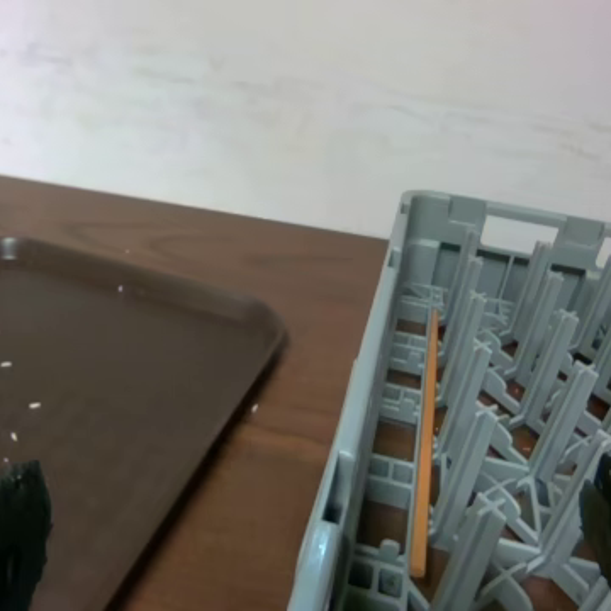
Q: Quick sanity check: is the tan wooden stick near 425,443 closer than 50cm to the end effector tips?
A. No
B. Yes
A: B. Yes
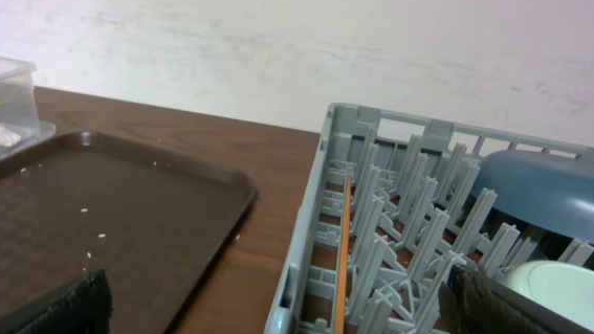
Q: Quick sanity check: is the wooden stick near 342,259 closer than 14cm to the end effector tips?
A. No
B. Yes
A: A. No
